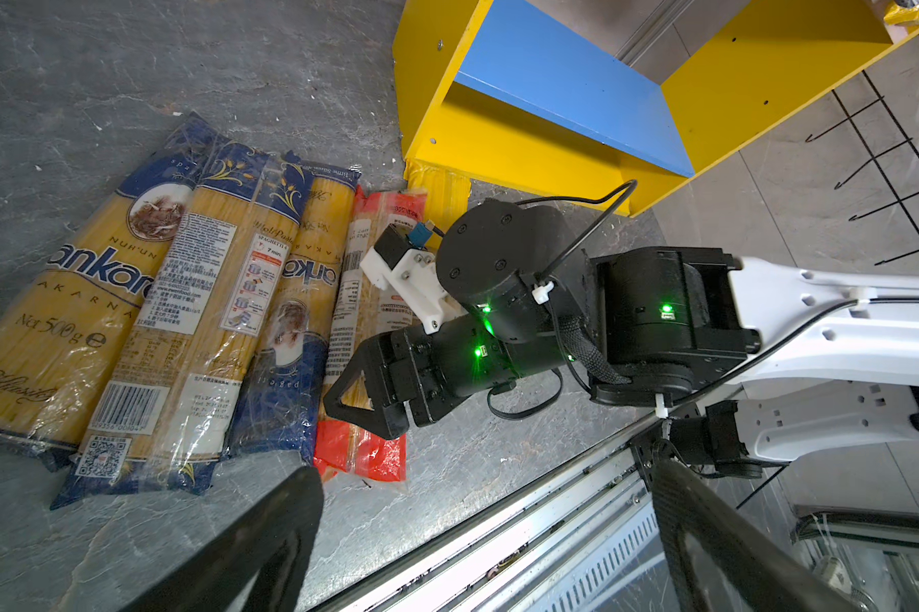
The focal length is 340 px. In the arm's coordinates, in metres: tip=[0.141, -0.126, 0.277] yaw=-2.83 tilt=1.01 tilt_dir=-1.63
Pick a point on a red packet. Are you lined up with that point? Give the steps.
Red packet: pixel (371, 455)
Spot straight below the gripper: (338, 475)
Gap right in the picture ≈ 0.024 m
Gap up in the picture ≈ 0.014 m
Picture right, in the arm's axes = (cos(yaw), sin(yaw)) = (cos(-2.83), sin(-2.83)) = (-0.952, -0.307)
Picture up, in the arm's axes = (-sin(yaw), cos(yaw)) = (0.307, -0.952)
Move = gap right · picture right + gap up · picture up = 0.024 · (-0.952, -0.307) + 0.014 · (0.307, -0.952) = (-0.019, -0.021) m
New position = tip + move = (0.141, -0.126) + (-0.019, -0.021) = (0.122, -0.147) m
Distance to move = √((-0.019)² + (-0.021)²) = 0.028 m
Lined up (within 0.02 m)? 0.028 ≥ 0.02, so no
